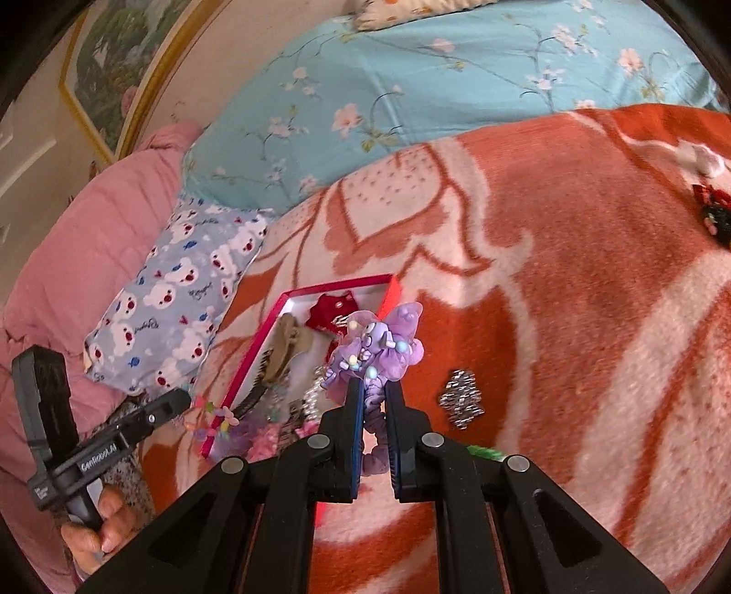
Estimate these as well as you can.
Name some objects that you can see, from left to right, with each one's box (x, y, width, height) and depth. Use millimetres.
1. white bear print pillow: [85, 194, 189, 202], 440 mm
2. pink box: [201, 275, 200, 182], 352 mm
3. pearl hair accessory: [302, 366, 23, 57], 275 mm

